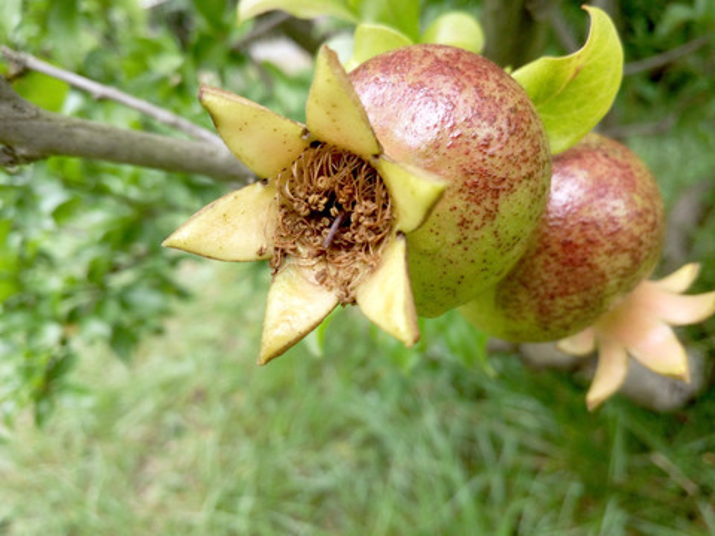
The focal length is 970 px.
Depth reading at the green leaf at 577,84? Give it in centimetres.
19.1 cm.

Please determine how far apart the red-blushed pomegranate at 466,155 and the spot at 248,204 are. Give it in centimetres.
4.0 cm.

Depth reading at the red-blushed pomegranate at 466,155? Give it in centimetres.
16.2 cm.

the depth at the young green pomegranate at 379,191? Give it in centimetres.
16.6 cm.

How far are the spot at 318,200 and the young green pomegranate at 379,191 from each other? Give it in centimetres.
1.4 cm.

